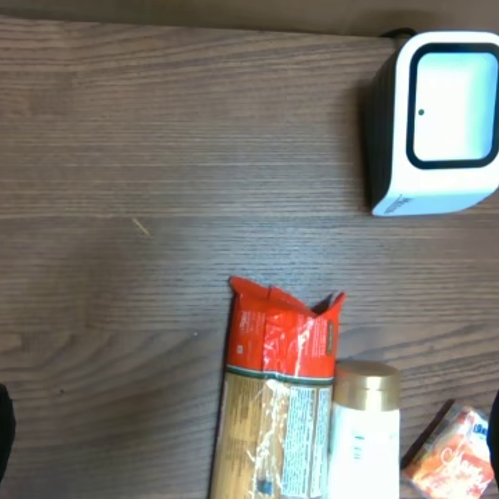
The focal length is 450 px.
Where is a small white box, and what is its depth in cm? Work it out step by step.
Position in the image: (438, 106)
Edges: (440, 32), (440, 212)
Size in pixels = 212 - 32 = 180 px
Actual size ≈ 13.3 cm
Depth = focal length * actual size / size in pixels = 450 * 13.3 / 180 = 33.2 cm
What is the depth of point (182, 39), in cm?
38.0
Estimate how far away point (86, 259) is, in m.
0.351
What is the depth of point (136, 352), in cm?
34.7
